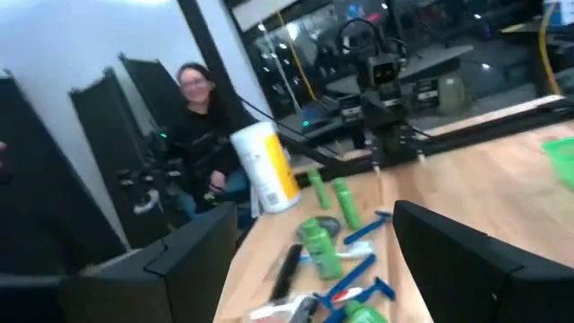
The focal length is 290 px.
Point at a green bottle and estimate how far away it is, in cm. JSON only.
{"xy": [317, 242], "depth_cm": 42.4}
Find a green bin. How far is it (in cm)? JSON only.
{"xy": [559, 148], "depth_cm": 44.6}
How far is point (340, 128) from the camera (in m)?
1.120
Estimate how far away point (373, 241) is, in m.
0.487
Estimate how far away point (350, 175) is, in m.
0.776
